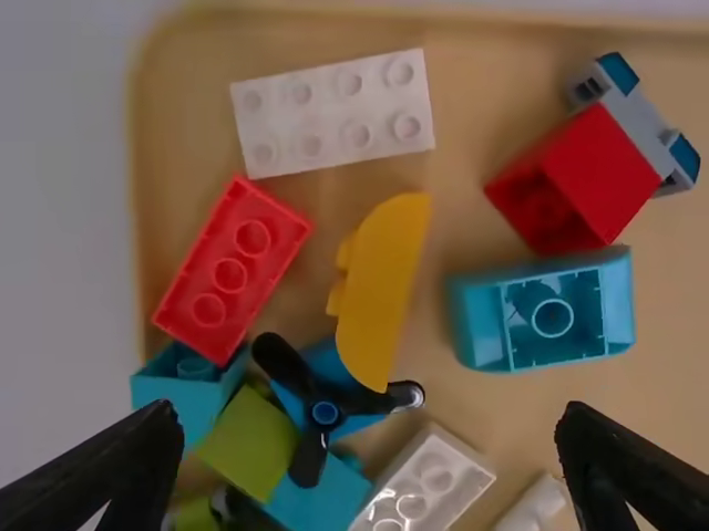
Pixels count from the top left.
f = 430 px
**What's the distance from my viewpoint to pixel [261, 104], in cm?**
Around 14.7 cm.

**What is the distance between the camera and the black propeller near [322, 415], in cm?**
Around 15.2 cm.

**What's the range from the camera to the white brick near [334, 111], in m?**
Around 0.146 m.

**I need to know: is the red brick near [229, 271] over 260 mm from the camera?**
No.

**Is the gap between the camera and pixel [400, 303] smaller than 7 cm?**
No.

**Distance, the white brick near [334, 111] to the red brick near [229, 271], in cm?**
Around 6.9 cm.

